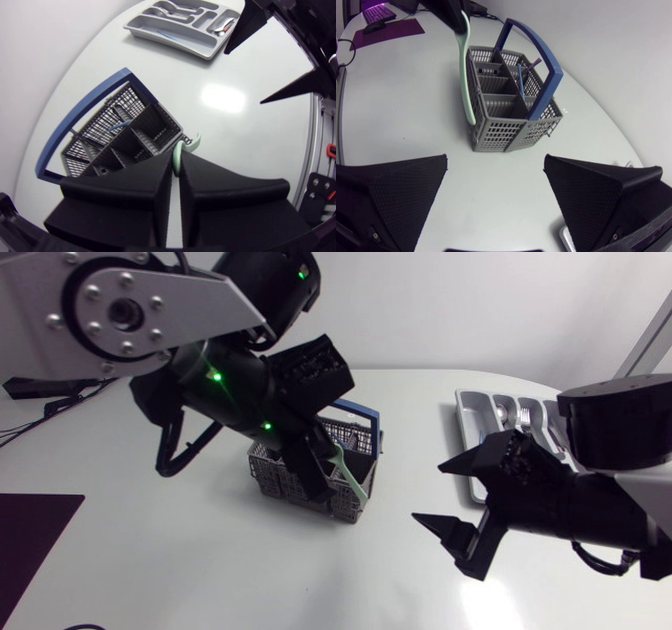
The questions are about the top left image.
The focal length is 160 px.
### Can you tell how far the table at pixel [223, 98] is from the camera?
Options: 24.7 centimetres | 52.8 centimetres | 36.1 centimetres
36.1 centimetres

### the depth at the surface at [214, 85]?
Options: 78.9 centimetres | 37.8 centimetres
37.8 centimetres

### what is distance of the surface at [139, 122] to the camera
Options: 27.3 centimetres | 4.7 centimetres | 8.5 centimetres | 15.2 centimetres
27.3 centimetres

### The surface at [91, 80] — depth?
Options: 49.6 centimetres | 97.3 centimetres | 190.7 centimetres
49.6 centimetres

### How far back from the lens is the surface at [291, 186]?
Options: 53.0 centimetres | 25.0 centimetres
25.0 centimetres

